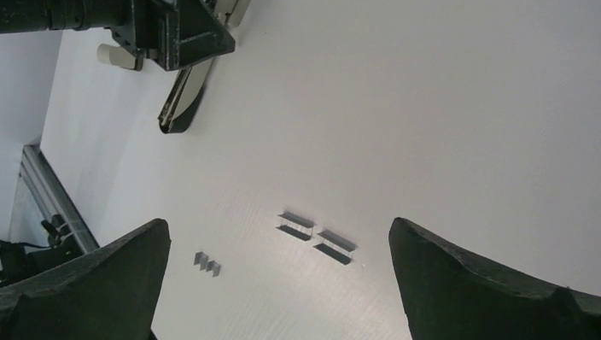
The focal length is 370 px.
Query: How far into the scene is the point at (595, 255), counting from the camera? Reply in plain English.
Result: Its depth is about 21.1 cm.
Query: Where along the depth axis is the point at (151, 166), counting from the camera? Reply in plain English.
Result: It's roughly 47.1 cm from the lens.
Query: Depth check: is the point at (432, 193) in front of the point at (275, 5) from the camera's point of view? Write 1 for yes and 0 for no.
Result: 1
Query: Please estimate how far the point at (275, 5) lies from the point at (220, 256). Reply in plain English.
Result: Roughly 26.0 cm in a straight line.
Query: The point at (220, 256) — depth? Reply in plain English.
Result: Roughly 39.6 cm from the viewpoint.
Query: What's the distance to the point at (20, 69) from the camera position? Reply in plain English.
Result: That's 66.4 cm.
